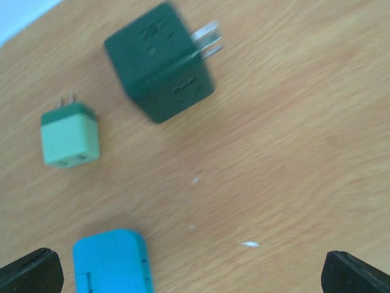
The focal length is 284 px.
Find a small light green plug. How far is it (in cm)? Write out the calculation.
Position in the image: (69, 137)
Edge pixels: (66, 104), (73, 166)
Span in the image = √((73 - 66)² + (166 - 104)²) = 62 px
Real span ≈ 5.1 cm
Distance = focal length × real span / span in the image = 284 × 5.1 / 62 = 23.4 cm
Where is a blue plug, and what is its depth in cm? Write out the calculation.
Position in the image: (112, 280)
Edge pixels: (75, 285), (150, 274)
Span in the image = √((150 - 75)² + (285 - 274)²) = 76 px
Real span ≈ 5.3 cm
Distance = focal length × real span / span in the image = 284 × 5.3 / 76 = 19.8 cm
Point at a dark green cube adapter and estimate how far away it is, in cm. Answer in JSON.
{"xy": [160, 63], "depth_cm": 17.8}
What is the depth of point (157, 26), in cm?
18.5
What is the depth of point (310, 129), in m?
0.201
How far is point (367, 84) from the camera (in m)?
0.198
